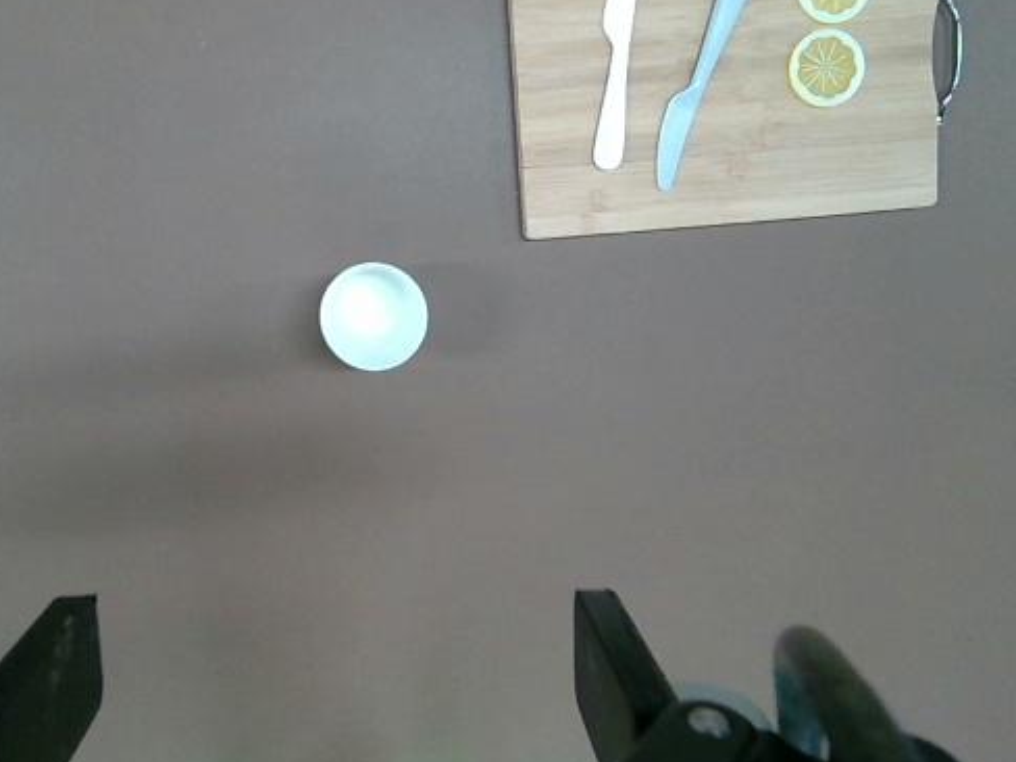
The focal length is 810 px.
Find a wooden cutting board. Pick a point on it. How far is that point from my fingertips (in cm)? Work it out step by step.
Where the fingertips would meet: at (336, 604), depth: about 16.4 cm
Wooden cutting board: at (767, 157), depth: about 63.0 cm
Forward = object depth - fingertip depth = 63.0 - 16.4 = 46.6 cm
Right of the fingertips: about 30.8 cm
Down from the fingertips: about -18.1 cm
Total distance = sqrt(forward^2 + right^2 + down^2) = sqrt(46.6^2 + 30.8^2 + (-18.1)^2) = 58.7 cm
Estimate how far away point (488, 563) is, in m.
0.682
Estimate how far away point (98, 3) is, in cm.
61.6
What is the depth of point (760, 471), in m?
0.675
